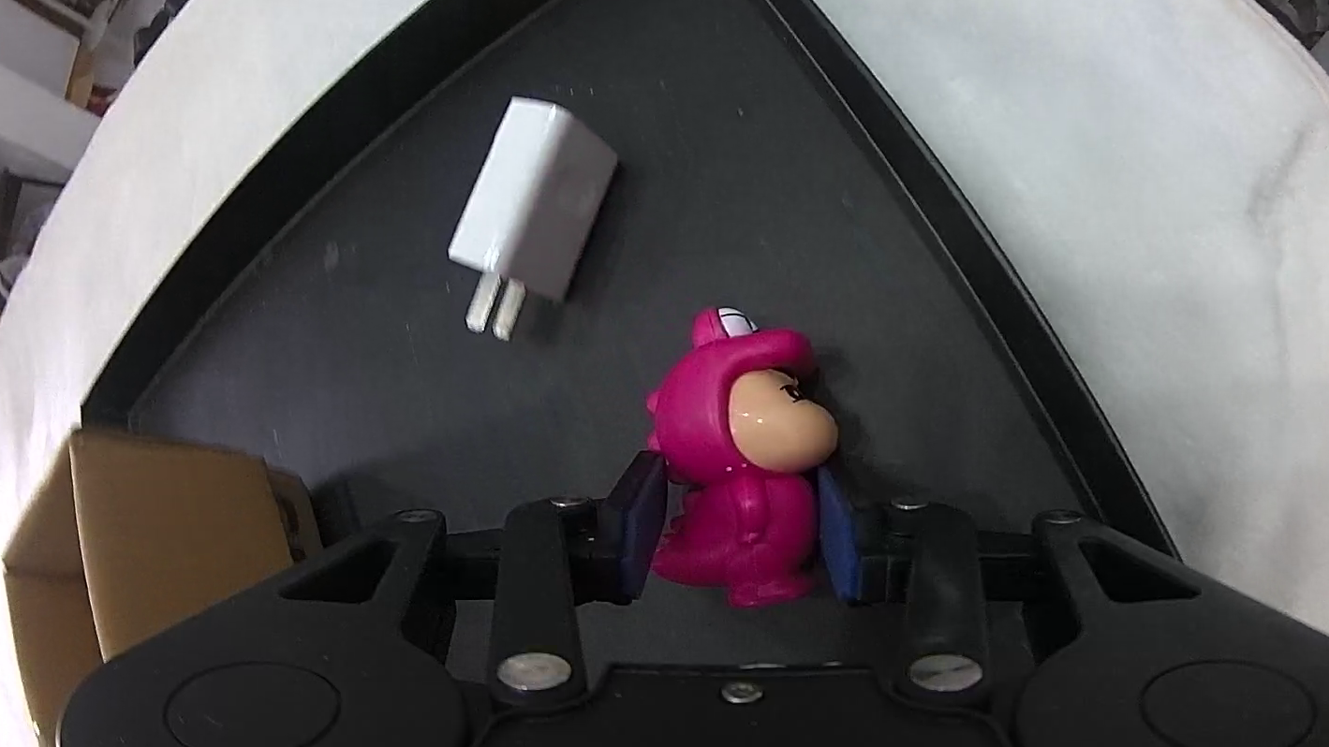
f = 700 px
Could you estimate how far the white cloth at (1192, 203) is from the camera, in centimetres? The camera is 14.5cm from the white cloth at (1192, 203).
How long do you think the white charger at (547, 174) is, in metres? That's around 0.062m.
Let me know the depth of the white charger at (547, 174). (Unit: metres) About 0.173m.
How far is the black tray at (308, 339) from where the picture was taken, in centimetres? Looks like 23.0cm.
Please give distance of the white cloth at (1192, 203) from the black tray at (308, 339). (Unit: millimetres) They're about 290mm apart.
